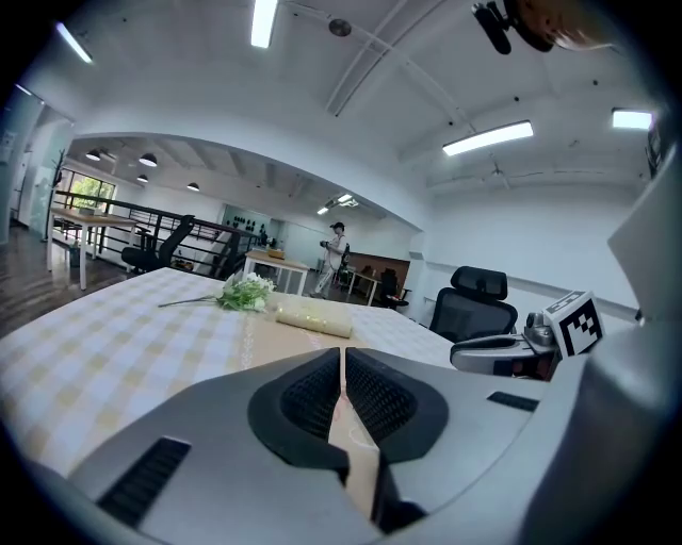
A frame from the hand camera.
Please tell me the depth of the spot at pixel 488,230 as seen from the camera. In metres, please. I'd estimate 2.413 metres.
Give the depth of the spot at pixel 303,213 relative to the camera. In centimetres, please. Close to 530.5 centimetres.
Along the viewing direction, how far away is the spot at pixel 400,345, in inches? The spot at pixel 400,345 sits about 19.0 inches away.
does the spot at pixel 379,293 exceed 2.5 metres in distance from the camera Yes
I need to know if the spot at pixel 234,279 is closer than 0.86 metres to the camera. Yes
